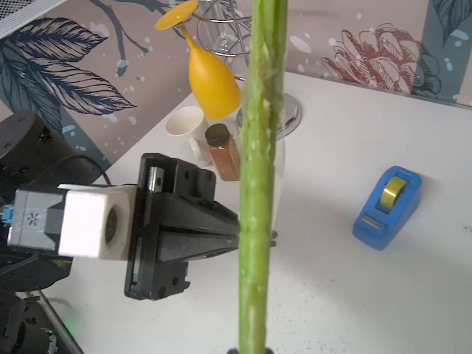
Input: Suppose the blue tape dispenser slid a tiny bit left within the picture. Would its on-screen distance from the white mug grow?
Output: no
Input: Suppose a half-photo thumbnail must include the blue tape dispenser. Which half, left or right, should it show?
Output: right
